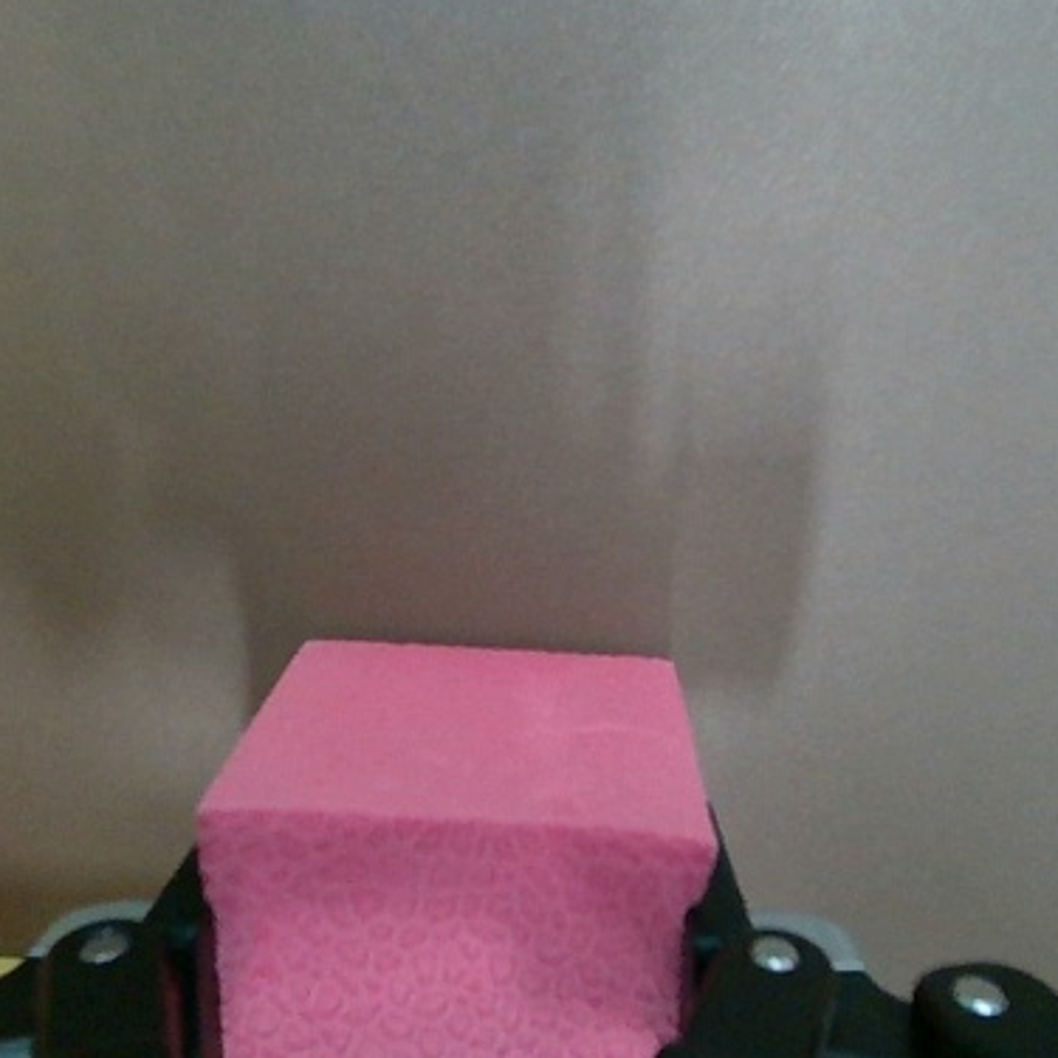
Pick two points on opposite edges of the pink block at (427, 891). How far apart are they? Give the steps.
Physical size ≈ 5.7 cm
Endpoints: (207, 891), (701, 891)
Size in pixels = 701 − 207 = 494 px
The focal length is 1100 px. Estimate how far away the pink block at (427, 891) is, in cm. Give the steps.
Distance from the camera = focal length × physical size ÷ size in pixels = 1100 × 5.7 ÷ 494 = 12.7 cm
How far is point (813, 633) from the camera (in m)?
0.180
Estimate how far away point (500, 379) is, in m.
0.173
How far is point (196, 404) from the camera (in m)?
0.175
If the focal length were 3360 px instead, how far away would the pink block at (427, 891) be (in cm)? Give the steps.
Distance from the camera = focal length × physical size ÷ size in pixels = 3360 × 5.7 ÷ 494 = 38.8 cm
